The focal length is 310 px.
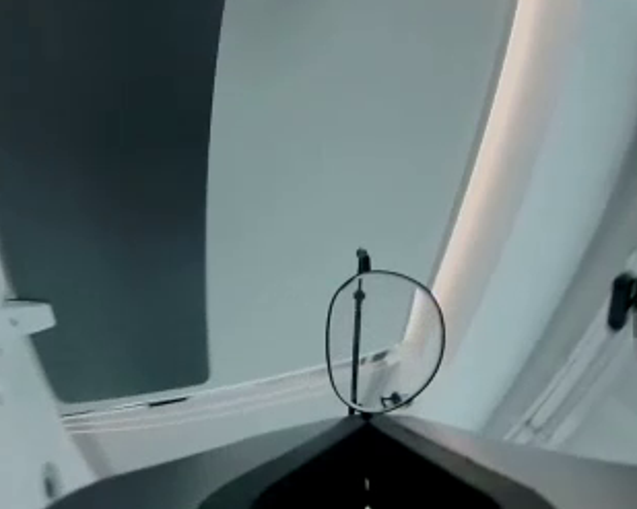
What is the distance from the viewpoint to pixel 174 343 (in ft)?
1.39

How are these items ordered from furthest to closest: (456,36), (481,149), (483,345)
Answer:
(483,345)
(481,149)
(456,36)

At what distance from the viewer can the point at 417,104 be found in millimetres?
629

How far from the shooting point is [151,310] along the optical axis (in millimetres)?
391

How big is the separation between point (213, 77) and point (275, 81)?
0.22 m

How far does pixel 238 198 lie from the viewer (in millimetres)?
571

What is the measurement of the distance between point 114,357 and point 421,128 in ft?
2.38

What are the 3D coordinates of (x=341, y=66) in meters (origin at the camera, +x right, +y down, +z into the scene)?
(0.033, -0.346, 0.529)

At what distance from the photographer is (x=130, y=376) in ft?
1.35

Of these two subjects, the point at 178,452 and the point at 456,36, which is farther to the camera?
the point at 178,452

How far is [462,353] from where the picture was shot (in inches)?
37.37

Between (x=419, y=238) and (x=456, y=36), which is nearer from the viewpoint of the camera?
(x=456, y=36)

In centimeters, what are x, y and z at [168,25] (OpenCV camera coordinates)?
(-15.7, -22.7, 26.7)

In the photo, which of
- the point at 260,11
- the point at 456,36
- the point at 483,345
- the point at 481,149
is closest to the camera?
the point at 260,11

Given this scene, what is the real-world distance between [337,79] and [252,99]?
0.16 meters

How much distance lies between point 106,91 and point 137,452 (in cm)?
98.3

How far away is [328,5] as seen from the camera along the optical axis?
46.4cm

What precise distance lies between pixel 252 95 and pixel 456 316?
33.99 inches

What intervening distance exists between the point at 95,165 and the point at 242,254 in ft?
1.15

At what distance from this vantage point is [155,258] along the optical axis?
36.7 centimetres

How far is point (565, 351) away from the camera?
1.28 metres

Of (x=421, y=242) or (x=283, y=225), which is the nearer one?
(x=283, y=225)

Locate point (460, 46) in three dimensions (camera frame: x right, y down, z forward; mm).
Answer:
(311, -489, 598)
